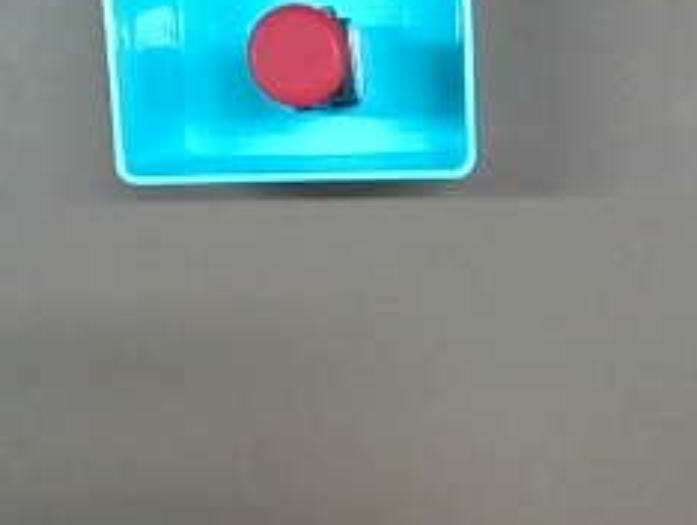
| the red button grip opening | 3.7 centimeters |
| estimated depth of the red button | 44.0 centimeters |
